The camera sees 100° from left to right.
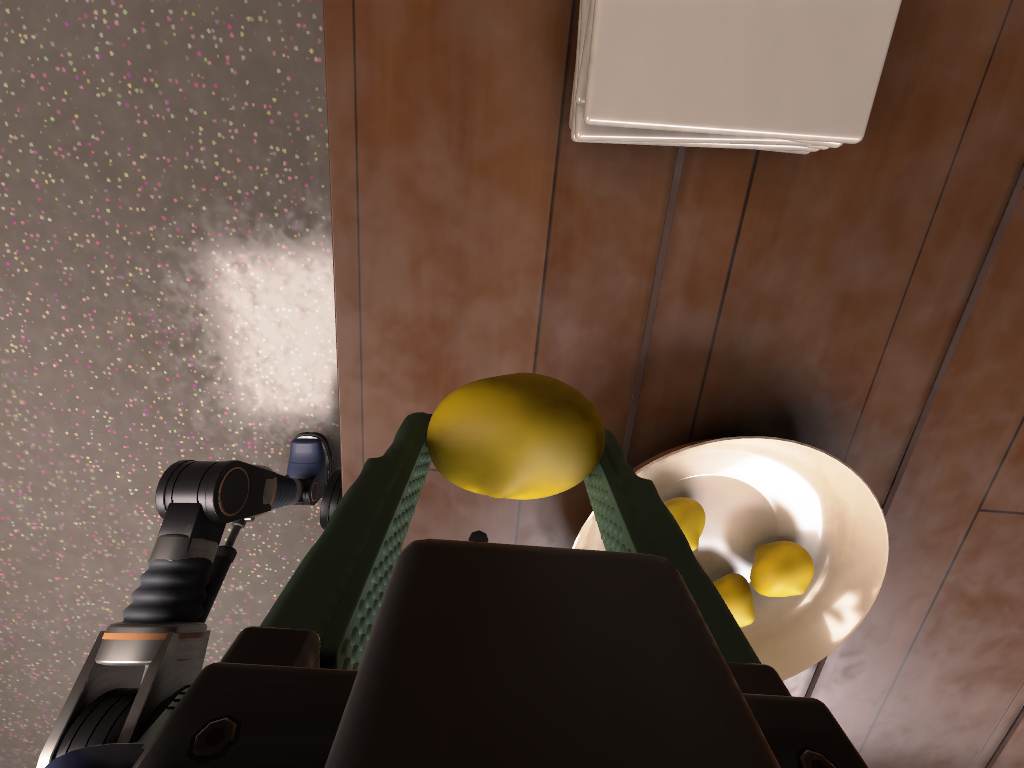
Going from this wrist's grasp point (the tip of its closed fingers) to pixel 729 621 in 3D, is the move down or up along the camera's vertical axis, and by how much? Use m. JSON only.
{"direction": "down", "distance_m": 0.023}

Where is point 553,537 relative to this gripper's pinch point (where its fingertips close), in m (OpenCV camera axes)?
(0.040, 0.121, 0.236)

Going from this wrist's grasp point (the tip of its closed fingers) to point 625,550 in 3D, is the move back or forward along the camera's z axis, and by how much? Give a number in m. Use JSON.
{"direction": "back", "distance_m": 0.061}

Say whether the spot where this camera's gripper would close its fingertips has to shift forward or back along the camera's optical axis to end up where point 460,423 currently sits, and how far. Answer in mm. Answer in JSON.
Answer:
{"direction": "back", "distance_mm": 40}

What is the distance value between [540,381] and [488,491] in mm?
37

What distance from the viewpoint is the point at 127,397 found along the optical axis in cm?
118.1

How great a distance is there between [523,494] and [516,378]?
0.037 metres

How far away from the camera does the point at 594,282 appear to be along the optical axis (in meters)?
0.331

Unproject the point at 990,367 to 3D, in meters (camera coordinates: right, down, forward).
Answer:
(0.392, -0.014, 0.354)

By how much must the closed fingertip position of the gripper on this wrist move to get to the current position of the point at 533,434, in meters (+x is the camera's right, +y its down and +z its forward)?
(0.007, -0.007, -0.046)

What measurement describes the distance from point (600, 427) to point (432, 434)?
0.171 feet

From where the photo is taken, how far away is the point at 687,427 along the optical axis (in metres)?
0.369

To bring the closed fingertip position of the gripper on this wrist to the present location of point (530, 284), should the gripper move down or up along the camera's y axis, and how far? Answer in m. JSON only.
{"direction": "up", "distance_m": 0.098}

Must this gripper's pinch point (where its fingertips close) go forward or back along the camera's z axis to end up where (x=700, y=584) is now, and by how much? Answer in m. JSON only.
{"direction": "back", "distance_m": 0.078}

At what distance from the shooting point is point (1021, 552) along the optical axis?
1.351 ft

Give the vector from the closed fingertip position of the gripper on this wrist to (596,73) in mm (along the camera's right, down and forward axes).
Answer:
(50, -199, 80)

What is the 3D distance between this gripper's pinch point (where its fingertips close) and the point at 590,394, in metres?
0.203

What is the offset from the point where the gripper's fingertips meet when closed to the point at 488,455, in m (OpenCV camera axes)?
(-0.006, -0.001, -0.042)

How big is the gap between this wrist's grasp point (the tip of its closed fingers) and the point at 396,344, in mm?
206

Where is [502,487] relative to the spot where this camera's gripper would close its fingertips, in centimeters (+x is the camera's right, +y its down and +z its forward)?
(-0.2, 0.9, -4.0)
